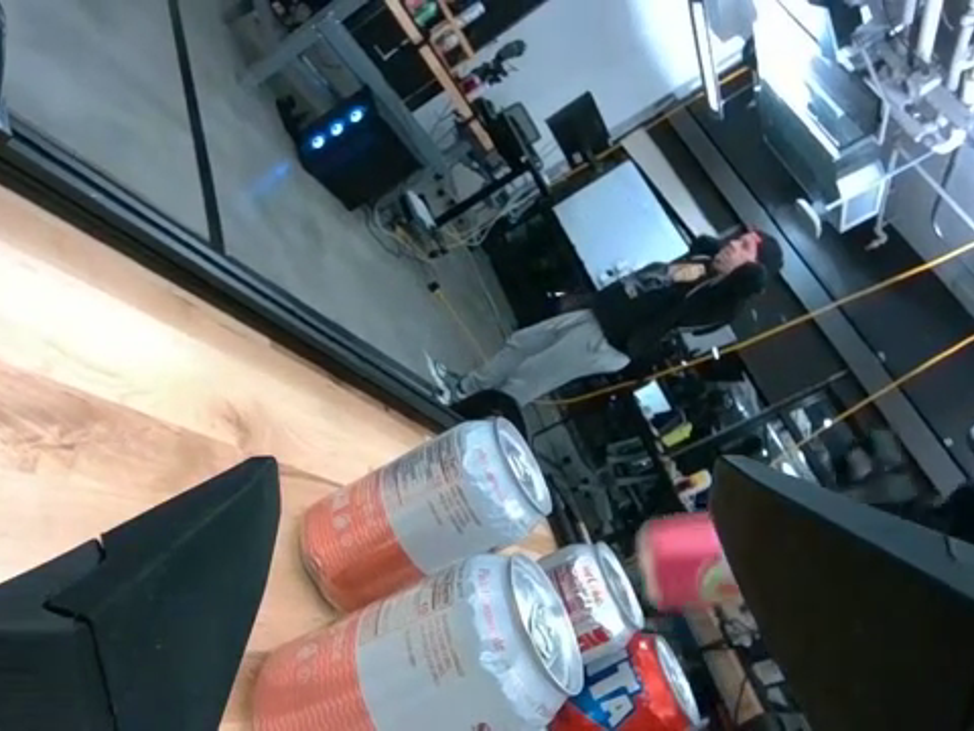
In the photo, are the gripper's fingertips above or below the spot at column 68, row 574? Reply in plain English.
In the photo, the gripper's fingertips are above the spot at column 68, row 574.
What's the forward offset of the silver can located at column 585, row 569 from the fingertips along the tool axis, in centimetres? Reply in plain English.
21.8 cm.
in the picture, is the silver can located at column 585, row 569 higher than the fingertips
No.
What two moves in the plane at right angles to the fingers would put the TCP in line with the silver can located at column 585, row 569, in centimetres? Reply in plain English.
Roughly 7.4 cm to the right and 17.9 cm down.
